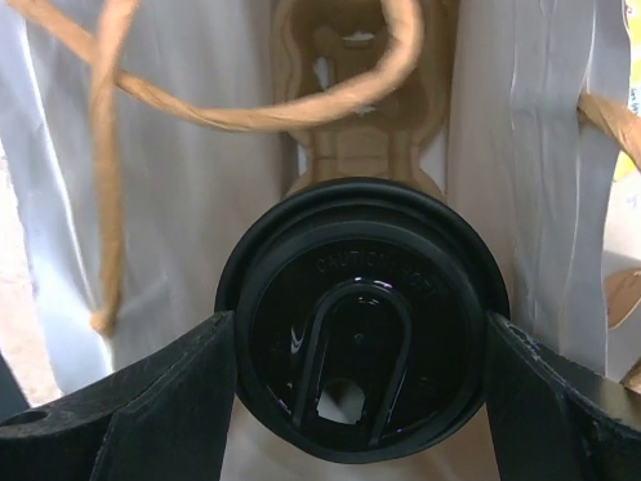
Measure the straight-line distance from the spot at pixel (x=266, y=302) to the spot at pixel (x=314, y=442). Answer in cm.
around 4.2 centimeters
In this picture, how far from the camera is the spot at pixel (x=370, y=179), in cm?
around 14.4 centimeters
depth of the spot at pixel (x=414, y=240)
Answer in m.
around 0.133 meters
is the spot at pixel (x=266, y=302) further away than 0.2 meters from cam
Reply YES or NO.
NO
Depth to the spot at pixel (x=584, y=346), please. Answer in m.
around 0.126 meters
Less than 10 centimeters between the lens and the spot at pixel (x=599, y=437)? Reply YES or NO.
YES
